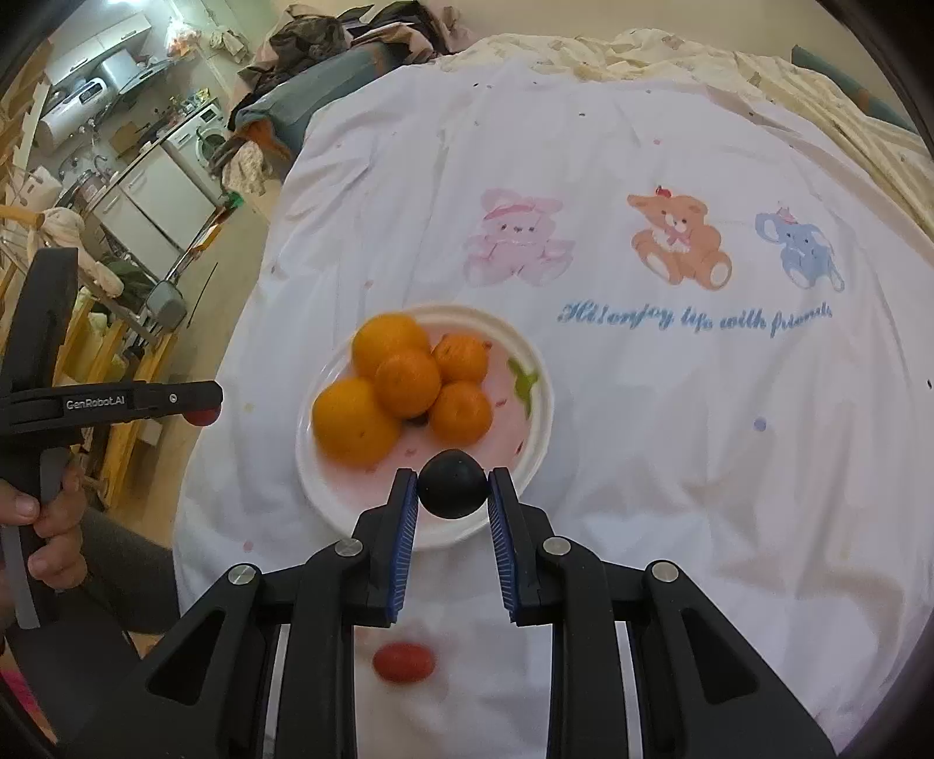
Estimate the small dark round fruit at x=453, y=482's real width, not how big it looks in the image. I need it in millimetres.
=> Something like 24 mm.
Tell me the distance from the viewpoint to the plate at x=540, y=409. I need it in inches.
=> The camera is 9.1 in from the plate at x=540, y=409.
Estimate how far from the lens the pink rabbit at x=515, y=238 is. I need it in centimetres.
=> About 32.9 cm from the camera.
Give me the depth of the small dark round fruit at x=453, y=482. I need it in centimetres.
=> Approximately 11.6 cm.
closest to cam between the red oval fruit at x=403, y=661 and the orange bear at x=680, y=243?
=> The red oval fruit, I think.
